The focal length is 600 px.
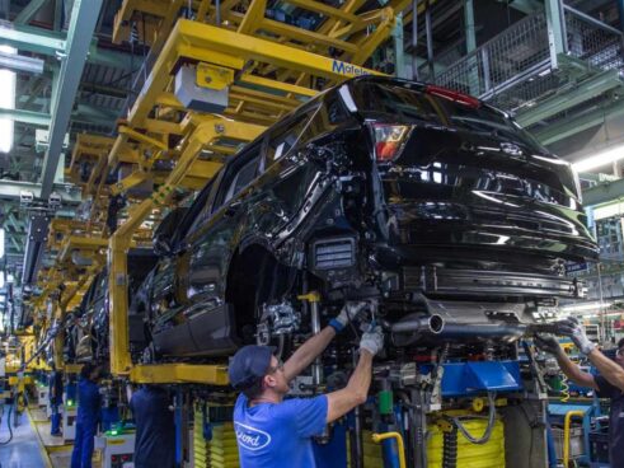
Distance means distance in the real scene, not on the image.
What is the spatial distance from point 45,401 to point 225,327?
733 inches

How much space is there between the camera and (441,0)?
7.02m

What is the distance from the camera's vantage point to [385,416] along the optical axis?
8.50ft

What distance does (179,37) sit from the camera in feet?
10.4

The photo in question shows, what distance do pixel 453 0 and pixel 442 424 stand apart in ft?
18.9

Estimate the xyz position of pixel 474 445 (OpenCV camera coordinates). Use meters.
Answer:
(0.80, 1.04, 2.90)

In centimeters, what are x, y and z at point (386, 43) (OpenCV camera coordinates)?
(79, -200, 629)

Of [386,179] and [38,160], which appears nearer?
[386,179]

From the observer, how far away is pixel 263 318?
3.16 m

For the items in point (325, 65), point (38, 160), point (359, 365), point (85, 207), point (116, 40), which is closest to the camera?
point (359, 365)

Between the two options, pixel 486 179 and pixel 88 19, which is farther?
pixel 88 19

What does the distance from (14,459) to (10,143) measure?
18.1ft

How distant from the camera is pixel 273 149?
328cm

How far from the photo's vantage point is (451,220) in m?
2.52

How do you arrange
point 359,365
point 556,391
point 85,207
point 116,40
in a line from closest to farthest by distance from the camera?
point 359,365
point 556,391
point 116,40
point 85,207

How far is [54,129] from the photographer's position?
507cm

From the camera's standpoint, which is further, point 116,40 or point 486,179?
point 116,40

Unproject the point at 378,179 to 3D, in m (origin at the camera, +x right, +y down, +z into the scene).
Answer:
(0.28, -0.23, 2.53)

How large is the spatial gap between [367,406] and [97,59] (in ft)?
20.7

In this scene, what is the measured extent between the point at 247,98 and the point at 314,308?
2151 millimetres

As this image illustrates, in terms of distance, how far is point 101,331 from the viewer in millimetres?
7007

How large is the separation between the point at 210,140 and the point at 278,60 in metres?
0.75

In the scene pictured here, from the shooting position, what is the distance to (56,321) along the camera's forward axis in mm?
12100
